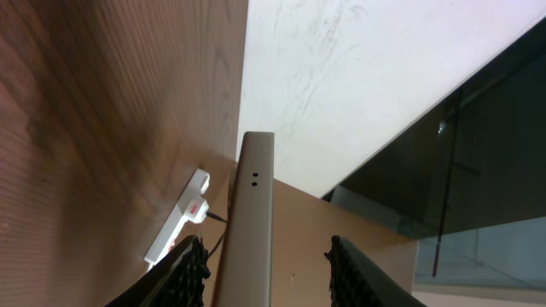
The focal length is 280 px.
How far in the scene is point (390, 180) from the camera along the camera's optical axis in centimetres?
94.9

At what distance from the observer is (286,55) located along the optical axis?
20.21 inches

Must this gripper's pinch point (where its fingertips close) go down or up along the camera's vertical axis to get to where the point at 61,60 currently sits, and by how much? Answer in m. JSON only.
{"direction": "up", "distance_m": 0.094}

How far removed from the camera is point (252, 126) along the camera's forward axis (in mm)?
807

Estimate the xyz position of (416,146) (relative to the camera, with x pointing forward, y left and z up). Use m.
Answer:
(0.771, -0.395, 0.021)

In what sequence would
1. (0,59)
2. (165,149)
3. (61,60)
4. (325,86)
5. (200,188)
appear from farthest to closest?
(200,188), (325,86), (165,149), (61,60), (0,59)

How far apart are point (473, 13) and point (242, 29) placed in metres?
0.338

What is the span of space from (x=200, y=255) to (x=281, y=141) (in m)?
0.725

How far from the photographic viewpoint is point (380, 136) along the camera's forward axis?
617 millimetres

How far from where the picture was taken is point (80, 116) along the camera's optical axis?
0.699 ft

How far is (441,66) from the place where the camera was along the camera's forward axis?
1.358 ft

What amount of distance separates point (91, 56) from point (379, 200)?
1077 millimetres

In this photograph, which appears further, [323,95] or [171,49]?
[323,95]

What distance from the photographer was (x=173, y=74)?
323mm

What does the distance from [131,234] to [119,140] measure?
0.206m

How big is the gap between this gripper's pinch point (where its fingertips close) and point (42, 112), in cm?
18.4

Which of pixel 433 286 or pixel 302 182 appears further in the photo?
pixel 433 286

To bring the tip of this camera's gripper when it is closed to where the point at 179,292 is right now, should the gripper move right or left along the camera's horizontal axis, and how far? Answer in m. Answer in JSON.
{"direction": "left", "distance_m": 0.021}

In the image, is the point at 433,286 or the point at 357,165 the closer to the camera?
the point at 357,165

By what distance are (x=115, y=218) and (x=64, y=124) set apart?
0.184 m

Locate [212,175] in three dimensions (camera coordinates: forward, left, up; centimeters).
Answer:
(81.8, 18.4, -6.3)

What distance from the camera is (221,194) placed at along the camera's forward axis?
3.399 feet

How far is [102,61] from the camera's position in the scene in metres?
0.210

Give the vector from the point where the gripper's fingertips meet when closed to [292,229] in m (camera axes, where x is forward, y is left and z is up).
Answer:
(0.903, -0.062, -0.239)

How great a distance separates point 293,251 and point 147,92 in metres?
0.814

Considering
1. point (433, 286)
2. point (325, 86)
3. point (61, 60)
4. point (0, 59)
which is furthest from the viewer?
point (433, 286)

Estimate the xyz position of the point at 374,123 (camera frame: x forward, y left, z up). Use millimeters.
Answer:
(584, -210, 65)
